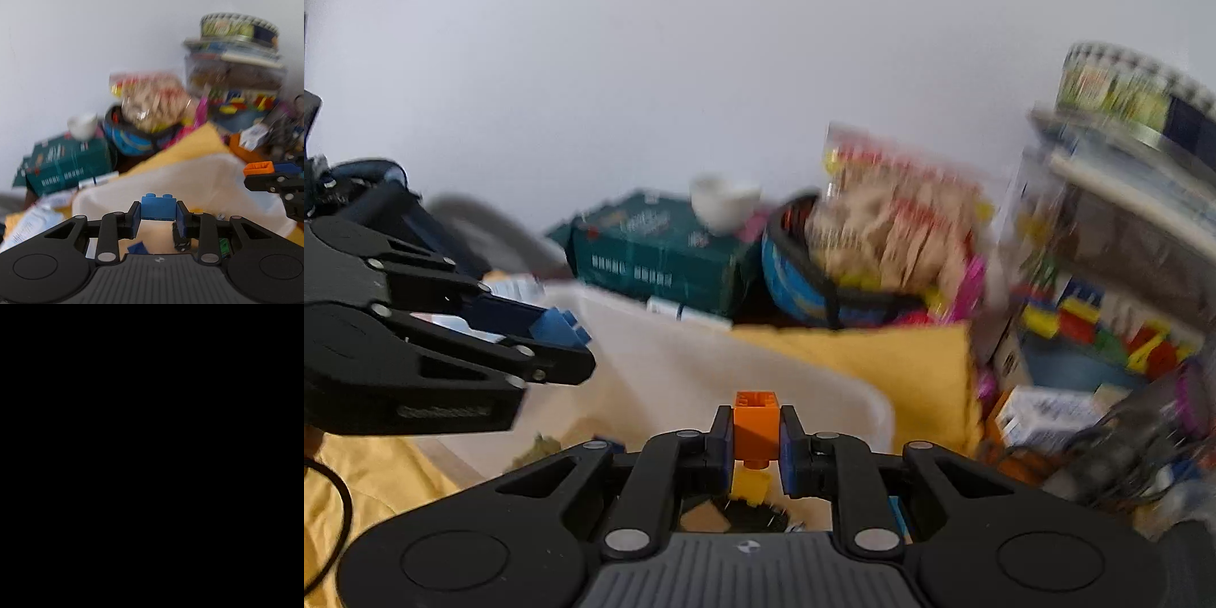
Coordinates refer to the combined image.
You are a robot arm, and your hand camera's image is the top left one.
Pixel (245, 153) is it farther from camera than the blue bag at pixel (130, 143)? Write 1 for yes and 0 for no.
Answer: 0
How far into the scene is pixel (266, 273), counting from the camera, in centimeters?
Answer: 4.0 centimeters or so.
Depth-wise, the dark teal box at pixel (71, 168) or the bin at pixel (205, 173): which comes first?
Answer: The nearer one is the bin.
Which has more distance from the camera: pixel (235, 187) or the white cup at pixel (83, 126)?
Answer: I think the white cup at pixel (83, 126).
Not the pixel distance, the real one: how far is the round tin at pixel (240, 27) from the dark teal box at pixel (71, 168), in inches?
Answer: It comes to 23.3 inches.
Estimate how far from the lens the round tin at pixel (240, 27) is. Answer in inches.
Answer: 12.6 inches.
